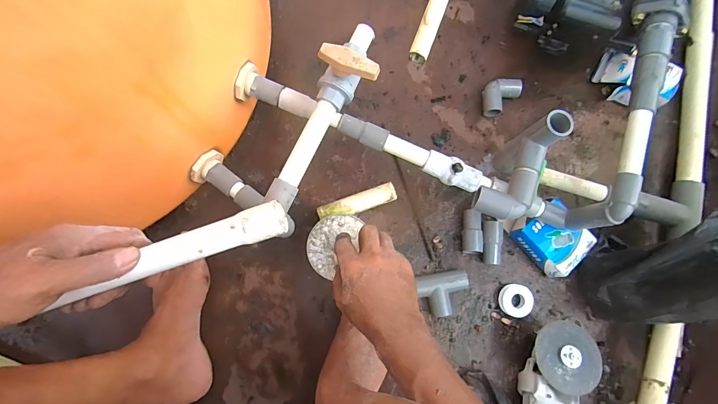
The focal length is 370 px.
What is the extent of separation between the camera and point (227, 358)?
0.59 meters

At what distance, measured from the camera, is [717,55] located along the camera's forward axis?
693 mm

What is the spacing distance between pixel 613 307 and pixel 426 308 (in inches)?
10.90

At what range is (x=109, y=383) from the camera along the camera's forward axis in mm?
443

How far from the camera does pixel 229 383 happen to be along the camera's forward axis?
1.919ft

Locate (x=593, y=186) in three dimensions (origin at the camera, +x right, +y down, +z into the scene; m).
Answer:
(0.362, -0.024, 0.566)

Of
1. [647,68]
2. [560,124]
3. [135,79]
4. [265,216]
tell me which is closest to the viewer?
[265,216]

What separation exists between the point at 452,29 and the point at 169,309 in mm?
698

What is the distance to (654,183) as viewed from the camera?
67.0 centimetres

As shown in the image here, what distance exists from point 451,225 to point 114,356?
52.9 cm

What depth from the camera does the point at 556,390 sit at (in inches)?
20.37

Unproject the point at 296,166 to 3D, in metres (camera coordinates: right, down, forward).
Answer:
(-0.080, -0.045, 0.467)

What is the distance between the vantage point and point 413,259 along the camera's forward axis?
24.79 inches

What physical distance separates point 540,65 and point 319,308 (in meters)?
0.61

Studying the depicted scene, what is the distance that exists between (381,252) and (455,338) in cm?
27.8

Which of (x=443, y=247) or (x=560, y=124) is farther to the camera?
(x=443, y=247)

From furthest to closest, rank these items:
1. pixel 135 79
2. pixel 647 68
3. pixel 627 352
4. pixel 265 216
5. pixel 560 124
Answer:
1. pixel 627 352
2. pixel 647 68
3. pixel 560 124
4. pixel 135 79
5. pixel 265 216

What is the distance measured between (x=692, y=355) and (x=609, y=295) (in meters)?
0.20

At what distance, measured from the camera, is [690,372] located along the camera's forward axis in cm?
59.0

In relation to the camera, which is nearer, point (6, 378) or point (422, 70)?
point (6, 378)

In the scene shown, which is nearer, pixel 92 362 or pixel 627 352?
pixel 92 362

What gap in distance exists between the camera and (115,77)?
33.1cm

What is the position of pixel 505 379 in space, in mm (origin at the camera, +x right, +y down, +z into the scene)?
(237, 286, 592)
